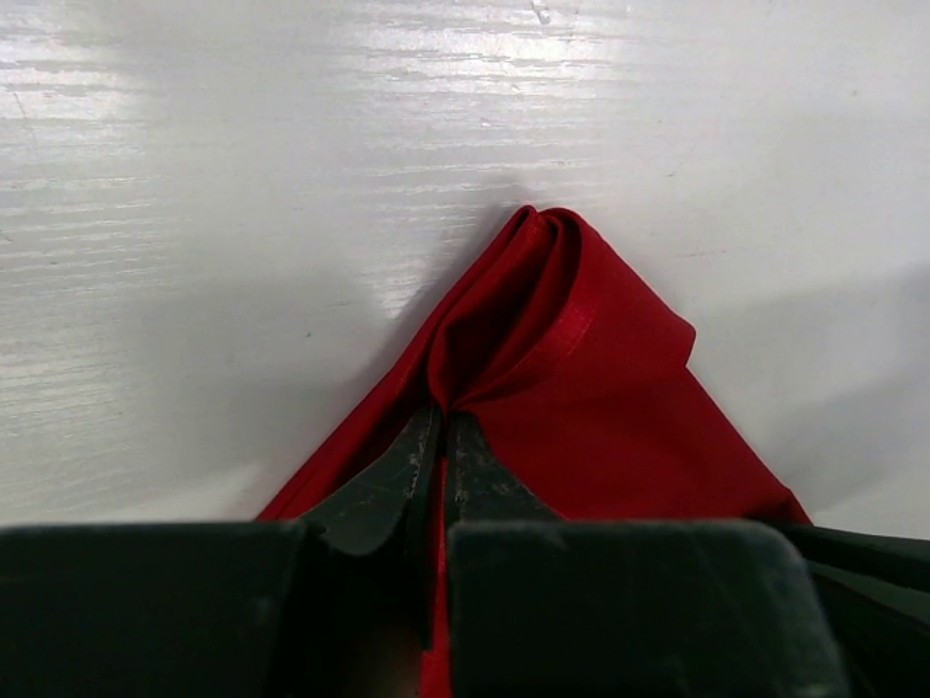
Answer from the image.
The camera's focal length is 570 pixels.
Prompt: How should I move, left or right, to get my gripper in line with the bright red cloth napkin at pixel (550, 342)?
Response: Right

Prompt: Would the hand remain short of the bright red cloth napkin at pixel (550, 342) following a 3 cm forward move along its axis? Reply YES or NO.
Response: NO

